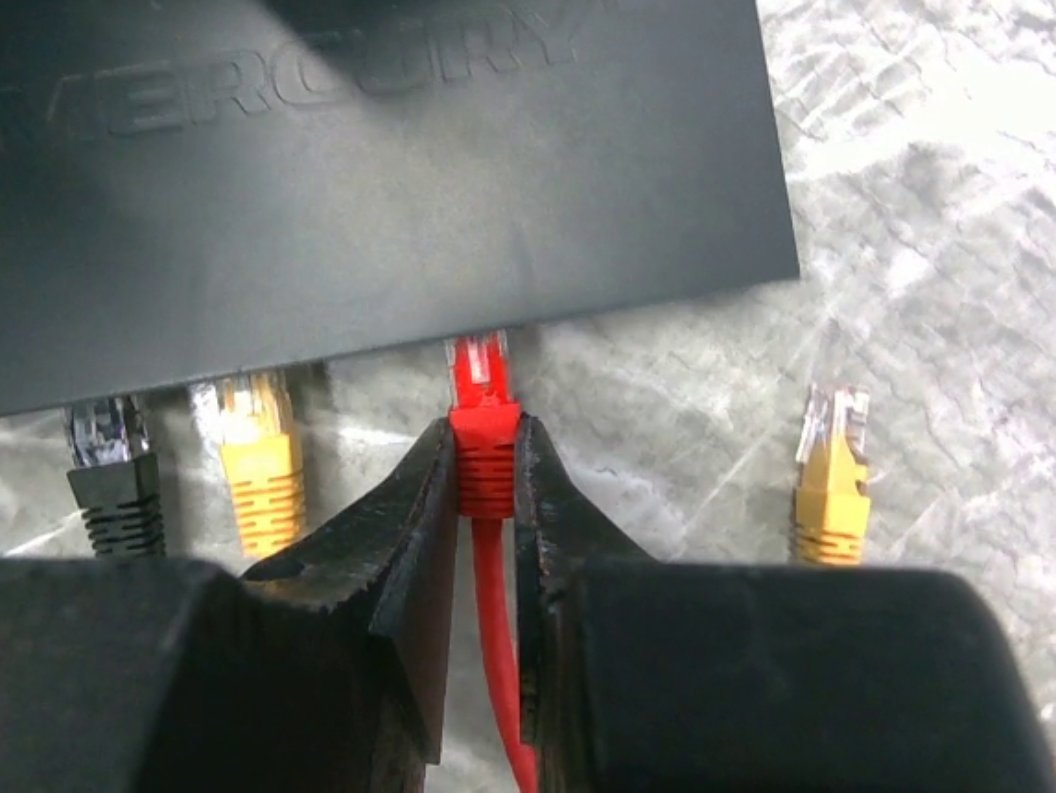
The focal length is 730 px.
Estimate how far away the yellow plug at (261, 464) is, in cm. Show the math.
True span ≈ 1.4 cm
Edge pixels: (225, 473), (300, 455)
Span in pixels = sqrt((300 - 225)^2 + (473 - 455)^2) = 77 px
Depth = focal length * true span / span in pixels = 730 * 1.4 / 77 = 13.3 cm
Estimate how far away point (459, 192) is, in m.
0.12
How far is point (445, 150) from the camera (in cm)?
12.4
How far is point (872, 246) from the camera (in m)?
0.15
